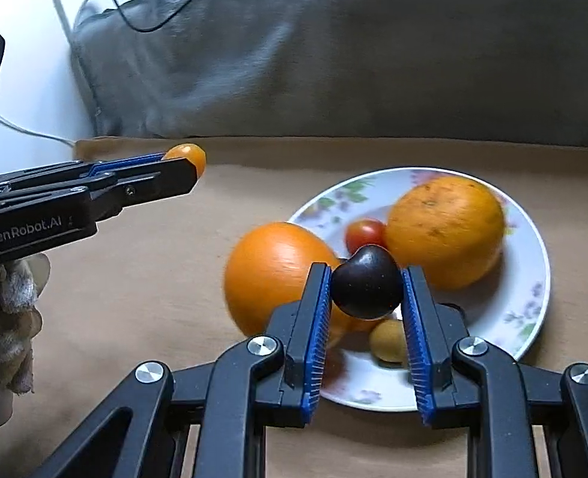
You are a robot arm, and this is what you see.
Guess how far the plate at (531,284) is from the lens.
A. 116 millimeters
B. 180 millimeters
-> B
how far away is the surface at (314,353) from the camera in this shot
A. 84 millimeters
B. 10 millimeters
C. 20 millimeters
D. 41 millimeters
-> A
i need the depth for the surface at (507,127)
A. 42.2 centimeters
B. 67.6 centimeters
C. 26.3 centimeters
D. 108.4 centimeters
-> C
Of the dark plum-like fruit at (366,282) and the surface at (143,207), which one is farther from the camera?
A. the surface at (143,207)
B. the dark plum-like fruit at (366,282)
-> A
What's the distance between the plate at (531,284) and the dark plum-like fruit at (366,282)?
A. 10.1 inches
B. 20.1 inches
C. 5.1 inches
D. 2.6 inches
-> C
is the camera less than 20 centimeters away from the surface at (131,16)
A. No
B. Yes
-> A
